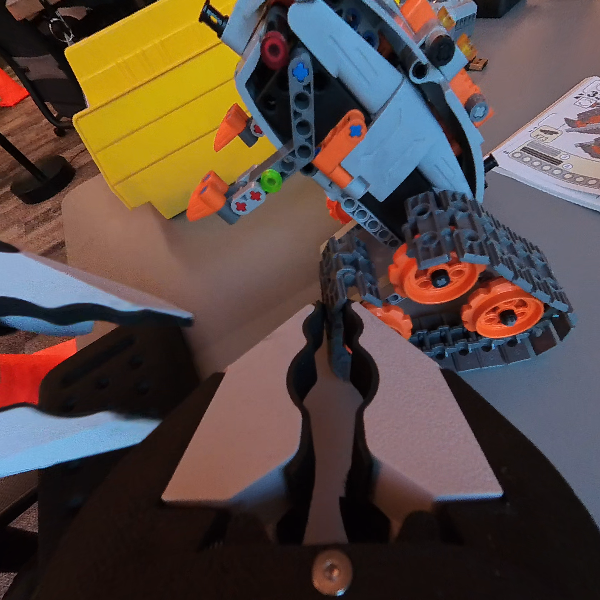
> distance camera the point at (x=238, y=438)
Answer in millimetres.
75 mm
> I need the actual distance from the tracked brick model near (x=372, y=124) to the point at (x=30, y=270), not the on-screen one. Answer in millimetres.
135 mm
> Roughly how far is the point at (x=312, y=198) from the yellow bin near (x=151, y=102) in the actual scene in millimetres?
135 mm
